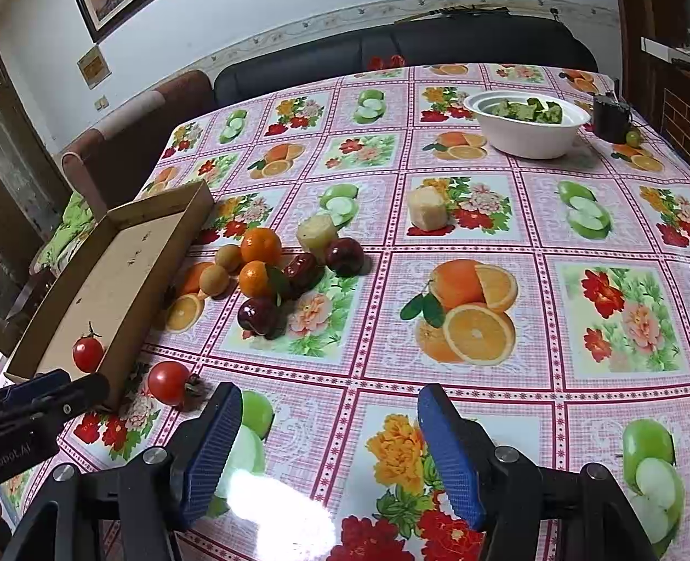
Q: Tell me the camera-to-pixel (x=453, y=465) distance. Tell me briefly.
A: Pixel (x=453, y=465) sits about 8.1 cm away.
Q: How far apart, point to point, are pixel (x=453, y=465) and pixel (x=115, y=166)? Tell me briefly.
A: Roughly 159.5 cm.
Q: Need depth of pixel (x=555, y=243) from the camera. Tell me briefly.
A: I'd say 23.6 cm.
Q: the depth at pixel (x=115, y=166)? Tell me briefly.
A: Maybe 116.9 cm.
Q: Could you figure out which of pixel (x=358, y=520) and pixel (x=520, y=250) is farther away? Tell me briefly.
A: It's pixel (x=520, y=250).
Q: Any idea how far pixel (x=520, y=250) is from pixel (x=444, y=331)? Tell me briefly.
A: About 9.9 cm.
